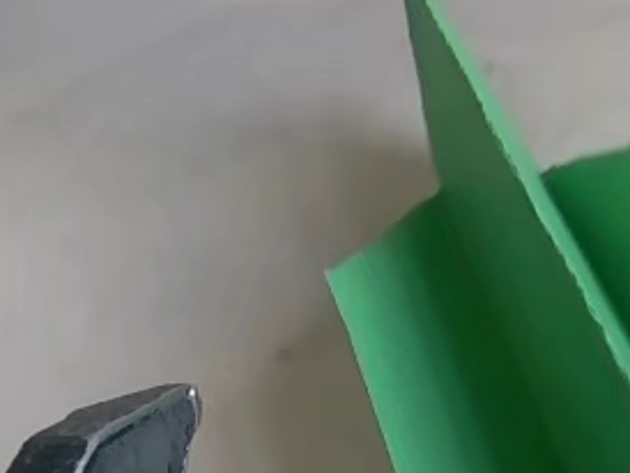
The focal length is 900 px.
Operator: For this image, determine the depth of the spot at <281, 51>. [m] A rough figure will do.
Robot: 0.22 meters
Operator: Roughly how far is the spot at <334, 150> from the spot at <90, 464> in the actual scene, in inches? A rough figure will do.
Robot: 5 inches
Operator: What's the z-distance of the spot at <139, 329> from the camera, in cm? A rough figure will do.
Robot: 17 centimeters
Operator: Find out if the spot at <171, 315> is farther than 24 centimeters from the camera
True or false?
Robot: false
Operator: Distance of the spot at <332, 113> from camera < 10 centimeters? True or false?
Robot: false
